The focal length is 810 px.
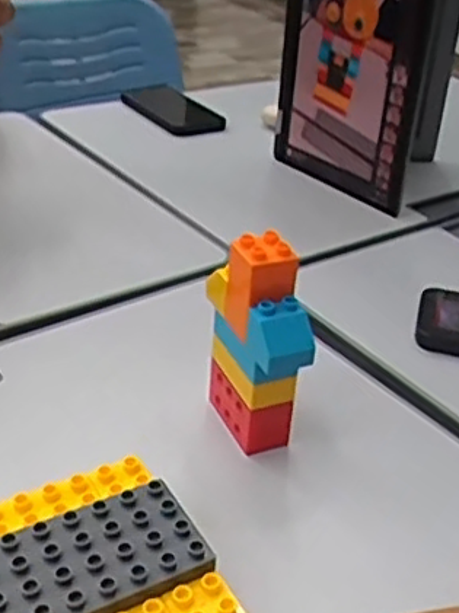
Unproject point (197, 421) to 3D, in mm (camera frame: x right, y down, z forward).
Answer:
(-22, 79, 560)

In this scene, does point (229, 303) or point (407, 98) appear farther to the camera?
point (407, 98)

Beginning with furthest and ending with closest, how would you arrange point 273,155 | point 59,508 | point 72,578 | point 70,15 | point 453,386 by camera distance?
point 70,15
point 273,155
point 453,386
point 59,508
point 72,578

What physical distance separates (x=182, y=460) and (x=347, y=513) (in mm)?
109

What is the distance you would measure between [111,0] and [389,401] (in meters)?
1.105

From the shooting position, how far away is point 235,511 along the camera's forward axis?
0.483 m

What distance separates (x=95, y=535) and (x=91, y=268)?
1.132 feet

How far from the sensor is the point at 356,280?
27.13 inches

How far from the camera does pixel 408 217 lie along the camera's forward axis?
0.839 metres

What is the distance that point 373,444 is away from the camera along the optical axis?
55.1 centimetres

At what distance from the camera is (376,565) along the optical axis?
1.598 ft

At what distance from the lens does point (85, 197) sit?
84.0 cm

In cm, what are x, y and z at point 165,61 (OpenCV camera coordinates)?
(-11.8, -45.2, 151.5)

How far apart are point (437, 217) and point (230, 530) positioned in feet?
1.649

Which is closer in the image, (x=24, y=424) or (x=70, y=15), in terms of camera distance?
(x=24, y=424)

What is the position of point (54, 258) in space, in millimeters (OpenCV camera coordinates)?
(-157, -43, 740)

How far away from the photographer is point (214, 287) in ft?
1.732

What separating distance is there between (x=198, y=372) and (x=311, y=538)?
0.157 meters

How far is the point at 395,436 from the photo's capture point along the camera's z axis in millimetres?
557

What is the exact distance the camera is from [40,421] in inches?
22.15

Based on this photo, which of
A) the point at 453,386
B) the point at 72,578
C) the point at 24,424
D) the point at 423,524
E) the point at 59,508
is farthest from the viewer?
the point at 453,386

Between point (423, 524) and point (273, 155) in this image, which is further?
point (273, 155)

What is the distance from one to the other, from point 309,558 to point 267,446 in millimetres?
90
